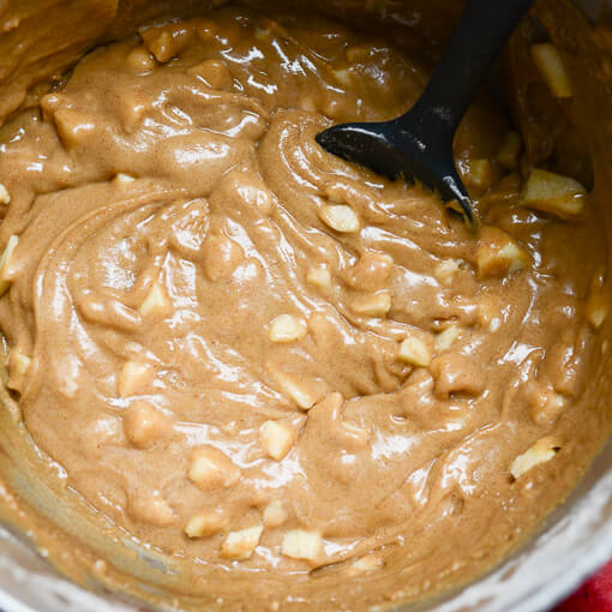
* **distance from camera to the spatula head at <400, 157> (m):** 0.437
